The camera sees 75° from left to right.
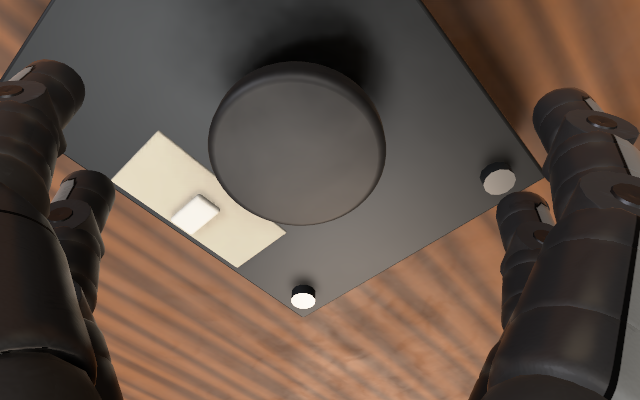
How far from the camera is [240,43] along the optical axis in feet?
0.600

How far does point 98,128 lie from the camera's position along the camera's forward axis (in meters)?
0.209

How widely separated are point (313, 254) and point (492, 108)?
129mm

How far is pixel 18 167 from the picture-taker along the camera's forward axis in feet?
0.250

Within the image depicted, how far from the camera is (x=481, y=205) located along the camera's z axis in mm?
234

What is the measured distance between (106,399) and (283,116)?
0.373 feet

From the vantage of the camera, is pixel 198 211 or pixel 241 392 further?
pixel 241 392

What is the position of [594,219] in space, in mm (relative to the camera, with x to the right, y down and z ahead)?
(45, 3, 69)

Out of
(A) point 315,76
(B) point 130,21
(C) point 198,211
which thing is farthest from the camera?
(C) point 198,211

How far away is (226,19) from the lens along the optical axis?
0.581 feet

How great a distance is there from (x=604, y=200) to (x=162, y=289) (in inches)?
13.24

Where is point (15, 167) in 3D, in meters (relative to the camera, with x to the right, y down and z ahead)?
(-0.055, -0.006, 0.076)

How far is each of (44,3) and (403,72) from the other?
0.187m

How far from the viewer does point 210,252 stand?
259 mm

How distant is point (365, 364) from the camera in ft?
1.339

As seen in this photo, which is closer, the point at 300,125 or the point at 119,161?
the point at 300,125

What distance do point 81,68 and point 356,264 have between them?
0.180 meters

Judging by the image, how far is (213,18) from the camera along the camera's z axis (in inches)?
6.97

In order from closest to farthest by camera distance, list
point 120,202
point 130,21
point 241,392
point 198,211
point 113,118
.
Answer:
point 130,21, point 113,118, point 198,211, point 120,202, point 241,392

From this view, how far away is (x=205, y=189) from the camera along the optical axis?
0.229 meters

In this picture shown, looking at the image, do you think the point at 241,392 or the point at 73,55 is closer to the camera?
the point at 73,55

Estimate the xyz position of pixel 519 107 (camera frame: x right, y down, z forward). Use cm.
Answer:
(11.7, -5.4, 24.6)
